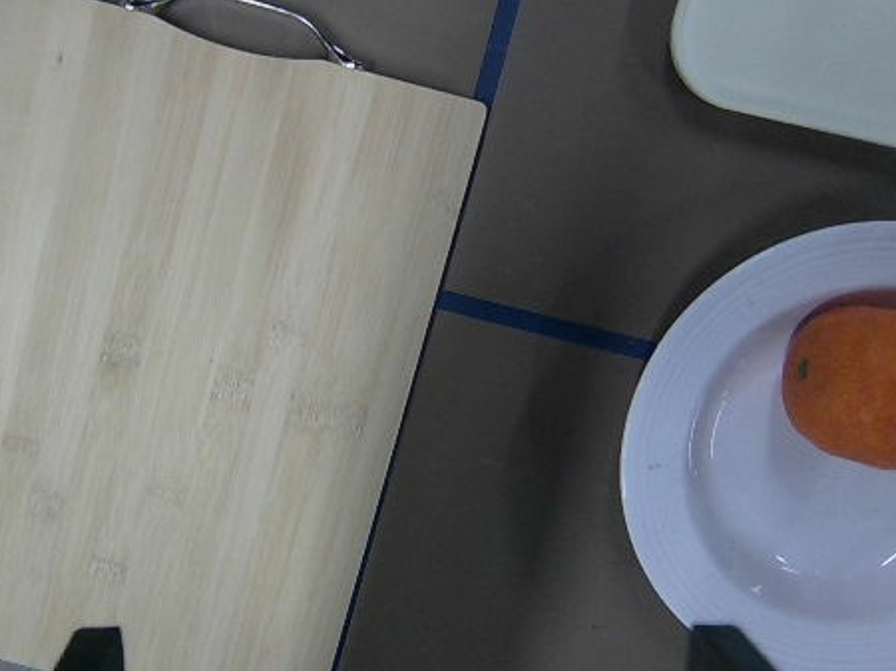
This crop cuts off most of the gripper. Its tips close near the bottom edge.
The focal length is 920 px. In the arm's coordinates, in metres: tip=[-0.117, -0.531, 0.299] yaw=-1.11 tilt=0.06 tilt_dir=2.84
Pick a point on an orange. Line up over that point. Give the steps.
Orange: pixel (871, 373)
Spot straight below the gripper: (378, 345)
Offset right in the image ≈ 0.204 m
Offset up in the image ≈ -0.002 m
Image right, in the arm's axes = (cos(yaw), sin(yaw)) = (cos(-1.11), sin(-1.11)) = (0.445, -0.896)
Image up, in the arm's axes = (-sin(yaw), cos(yaw)) = (0.896, 0.445)
Move = offset right × image right + offset up × image up = 0.204 × (0.445, -0.896) + (-0.002) × (0.896, 0.445) = (0.089, -0.184) m
Target = tip + move = (-0.117, -0.531) + (0.089, -0.184) = (-0.028, -0.715) m
Distance to move = √(0.089² + (-0.184)²) = 0.204 m
Lined up before the move (within 0.02 m)? 0.204 ≥ 0.02, so no
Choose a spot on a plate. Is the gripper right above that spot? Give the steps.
Plate: pixel (819, 552)
Spot straight below the gripper: (378, 345)
Offset right in the image ≈ 0.217 m
Offset up in the image ≈ -0.104 m
Image right, in the arm's axes = (cos(yaw), sin(yaw)) = (cos(-1.11), sin(-1.11)) = (0.445, -0.896)
Image up, in the arm's axes = (-sin(yaw), cos(yaw)) = (0.896, 0.445)
Move = offset right × image right + offset up × image up = 0.217 × (0.445, -0.896) + (-0.104) × (0.896, 0.445) = (0.003, -0.241) m
Target = tip + move = (-0.117, -0.531) + (0.003, -0.241) = (-0.114, -0.772) m
Distance to move = √(0.003² + (-0.241)²) = 0.241 m
Lined up (within 0.02 m)? 0.241 ≥ 0.02, so no
